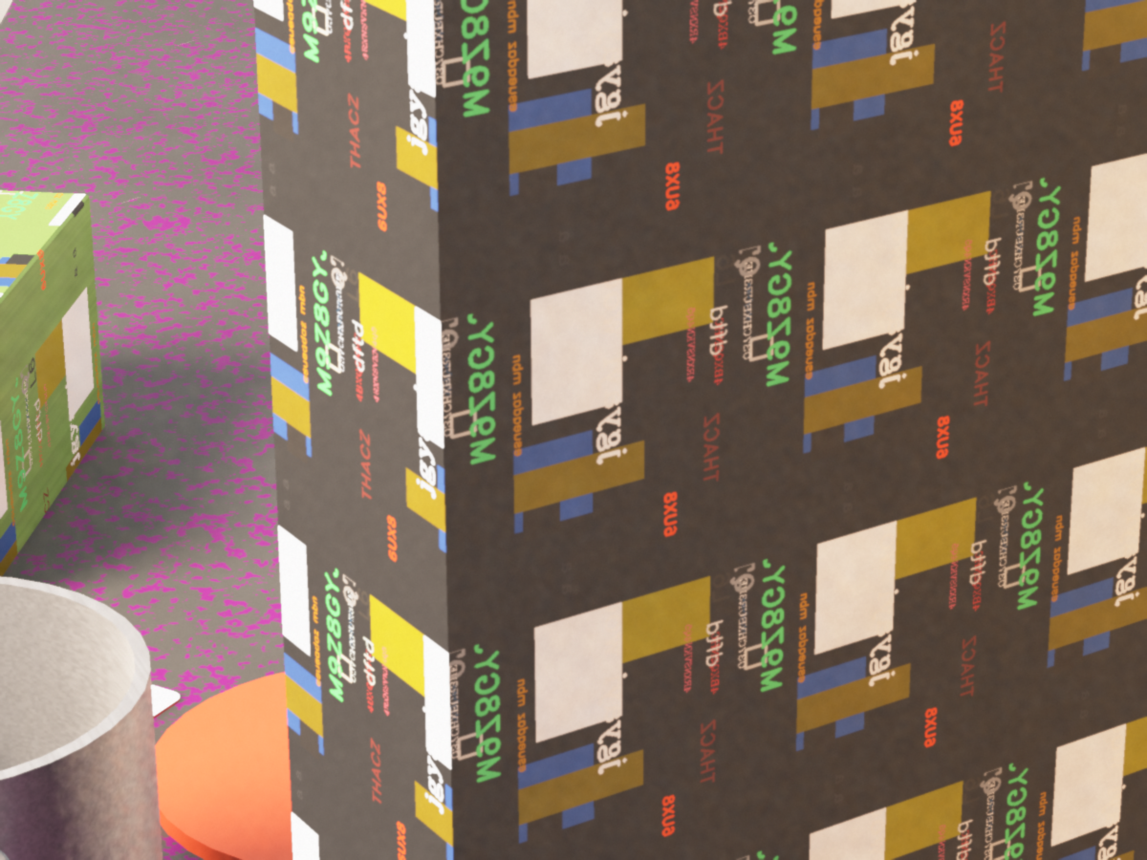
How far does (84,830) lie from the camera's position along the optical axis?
2.033 ft

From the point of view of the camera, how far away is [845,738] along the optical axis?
0.549 meters

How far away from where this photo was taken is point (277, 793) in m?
0.762

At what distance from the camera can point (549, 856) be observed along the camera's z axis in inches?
20.52

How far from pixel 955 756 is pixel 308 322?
13.9cm

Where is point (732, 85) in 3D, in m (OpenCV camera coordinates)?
(0.024, -0.051, 0.489)

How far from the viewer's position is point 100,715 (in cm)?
67.5

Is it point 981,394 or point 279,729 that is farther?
point 279,729

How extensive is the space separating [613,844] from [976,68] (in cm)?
13.6

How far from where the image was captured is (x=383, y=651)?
1.689 feet

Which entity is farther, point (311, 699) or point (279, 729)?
point (279, 729)

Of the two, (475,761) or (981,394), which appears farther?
(981,394)

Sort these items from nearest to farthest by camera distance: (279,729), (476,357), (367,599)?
(476,357)
(367,599)
(279,729)

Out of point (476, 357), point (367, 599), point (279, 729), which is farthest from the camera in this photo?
point (279, 729)

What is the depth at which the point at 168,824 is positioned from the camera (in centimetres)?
75.2

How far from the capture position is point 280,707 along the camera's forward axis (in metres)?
0.800

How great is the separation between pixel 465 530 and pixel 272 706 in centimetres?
32.0

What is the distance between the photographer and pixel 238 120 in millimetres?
1229

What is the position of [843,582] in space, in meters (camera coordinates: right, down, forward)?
(0.044, 0.025, 0.536)

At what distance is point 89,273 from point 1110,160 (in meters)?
0.463

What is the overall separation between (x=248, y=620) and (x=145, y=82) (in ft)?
1.528

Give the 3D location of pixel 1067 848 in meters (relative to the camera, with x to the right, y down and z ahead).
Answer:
(0.088, 0.074, 0.589)

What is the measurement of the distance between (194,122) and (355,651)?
0.726 metres
